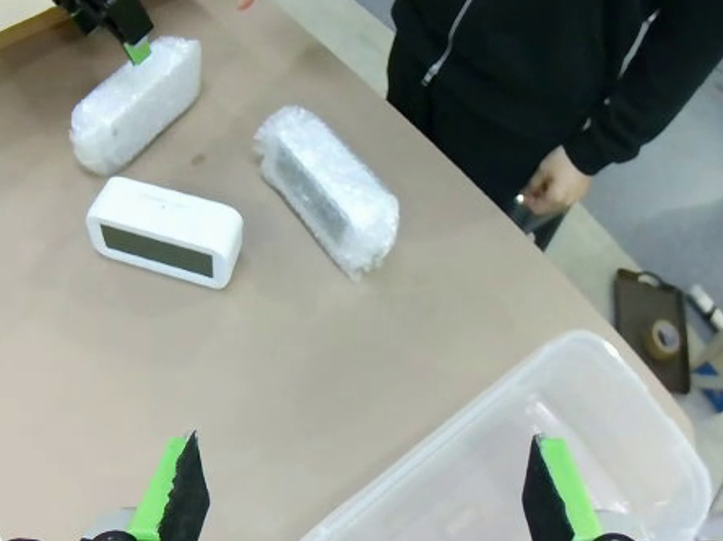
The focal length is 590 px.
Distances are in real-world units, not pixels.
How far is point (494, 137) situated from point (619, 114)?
17.4 cm

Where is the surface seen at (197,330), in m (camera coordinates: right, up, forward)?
(-0.148, -0.054, 0.517)

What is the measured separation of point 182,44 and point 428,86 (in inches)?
13.62

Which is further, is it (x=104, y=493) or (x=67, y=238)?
(x=67, y=238)

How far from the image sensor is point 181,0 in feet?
2.447

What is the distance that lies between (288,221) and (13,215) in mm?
291

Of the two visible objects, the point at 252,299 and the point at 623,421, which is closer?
the point at 623,421

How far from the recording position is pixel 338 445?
0.490 meters

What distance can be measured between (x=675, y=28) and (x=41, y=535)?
81.0 cm

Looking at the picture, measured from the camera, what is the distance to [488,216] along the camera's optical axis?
0.643 metres

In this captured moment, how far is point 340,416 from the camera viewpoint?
1.650 ft

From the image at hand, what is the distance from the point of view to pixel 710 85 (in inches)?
102.90

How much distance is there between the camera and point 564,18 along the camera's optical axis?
611 millimetres

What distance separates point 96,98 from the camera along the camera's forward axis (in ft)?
1.748

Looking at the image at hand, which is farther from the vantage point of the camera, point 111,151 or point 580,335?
point 111,151

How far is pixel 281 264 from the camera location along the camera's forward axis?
0.567 metres

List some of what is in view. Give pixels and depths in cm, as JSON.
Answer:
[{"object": "plastic tub", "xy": [445, 439], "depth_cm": 40.1}]

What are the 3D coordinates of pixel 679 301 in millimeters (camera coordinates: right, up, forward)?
(1061, -99, 1772)
